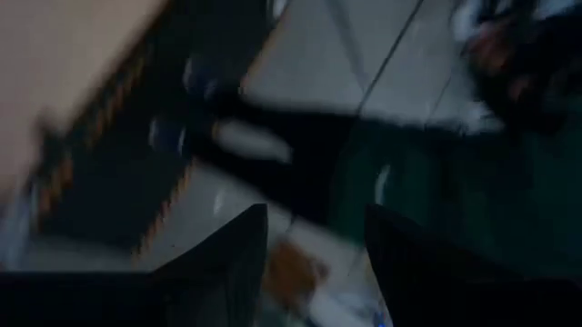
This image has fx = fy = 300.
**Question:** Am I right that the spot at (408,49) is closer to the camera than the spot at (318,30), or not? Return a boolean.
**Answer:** False

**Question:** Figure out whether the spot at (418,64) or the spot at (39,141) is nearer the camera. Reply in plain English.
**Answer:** Of the spot at (39,141) and the spot at (418,64), nearest the camera position is the spot at (39,141).

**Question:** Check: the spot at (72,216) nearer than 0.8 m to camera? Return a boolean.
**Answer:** True

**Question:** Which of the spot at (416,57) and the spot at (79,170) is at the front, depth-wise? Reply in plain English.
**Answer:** Comparing how far the spot at (416,57) and the spot at (79,170) are from the camera, the nearer is the spot at (79,170).

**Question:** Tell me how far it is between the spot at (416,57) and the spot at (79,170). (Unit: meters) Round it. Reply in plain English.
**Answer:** A straight line from the spot at (416,57) to the spot at (79,170) would be 3.1 m long.

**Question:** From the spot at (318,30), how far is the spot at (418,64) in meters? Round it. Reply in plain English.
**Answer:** Taking depth into account, the spot at (318,30) and the spot at (418,64) are 1.7 m apart.

